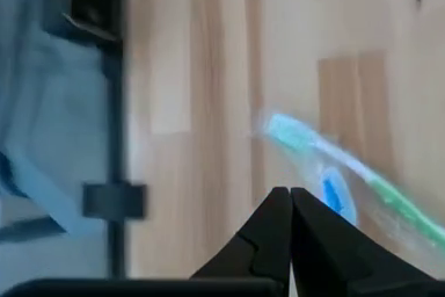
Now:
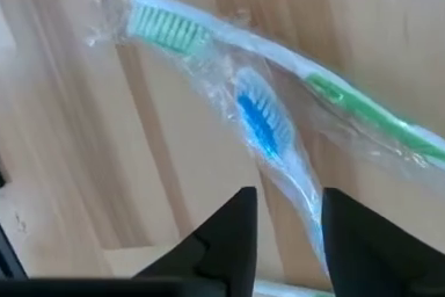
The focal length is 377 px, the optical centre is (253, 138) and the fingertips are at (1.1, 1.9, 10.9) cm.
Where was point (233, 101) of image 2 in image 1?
[319, 185]
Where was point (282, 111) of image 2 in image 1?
[349, 198]
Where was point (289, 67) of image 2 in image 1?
[358, 173]
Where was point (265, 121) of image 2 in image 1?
[338, 198]
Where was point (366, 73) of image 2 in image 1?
[413, 188]
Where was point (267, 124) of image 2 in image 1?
[338, 200]
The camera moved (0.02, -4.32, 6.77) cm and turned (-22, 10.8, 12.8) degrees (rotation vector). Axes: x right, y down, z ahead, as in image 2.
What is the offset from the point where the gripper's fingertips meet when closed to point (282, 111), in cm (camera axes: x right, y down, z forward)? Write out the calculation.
In image 1: (349, 198)
Lens distortion: small
Corrected for the turn = (349, 198) rotated by (22, -10.8, -12.8) degrees = (271, 38)
Shift in y = 38 − 111 = -73 px
Pixels from centre = 38 − 138 = -100 px
Depth = (focal length × move down − pixels from centre × move ahead) / shift = (377 × (-4.32) − (-100) × 6.77) / (-73) = (-1628.64 − (-677)) / (-73) = -951.64 / (-73) = 13.0 cm
Right of the camera = (x − centre x) × depth / focal length = (282 − 253) × 13.0 / 377 = 1.0 cm
Down from the camera = (y − centre y) × depth / focal length = (111 − 138) × 13.0 / 377 = -0.9 cm
Offset = (right, down, depth) − fingertips = (1.0, -0.9, 13.0) − (1.1, 1.9, 10.9) = (-0.1, -2.8, 2.1) cm
Between the fingers? no
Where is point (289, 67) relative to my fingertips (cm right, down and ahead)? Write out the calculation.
In image 1: (358, 173)
Lens distortion: small
Corrected for the turn = (358, 173) rotated by (22, -10.8, -12.8) degrees = (276, 10)
Shift in y = 10 − 67 = -57 px
Pixels from centre = 10 − 138 = -128 px
Depth = (focal length × move down − pixels from centre × move ahead) / shift = (377 × (-4.32) − (-128) × 6.77) / (-57) = (-1628.64 − (-866.56)) / (-57) = -762.08 / (-57) = 13.4 cm
Right of the camera = (x − centre x) × depth / focal length = (289 − 253) × 13.4 / 377 = 1.3 cm
Down from the camera = (y − centre y) × depth / focal length = (67 − 138) × 13.4 / 377 = -2.5 cm
Offset = (right, down, depth) − fingertips = (1.3, -2.5, 13.4) − (1.1, 1.9, 10.9) = (0.2, -4.4, 2.5) cm
Between the fingers? no
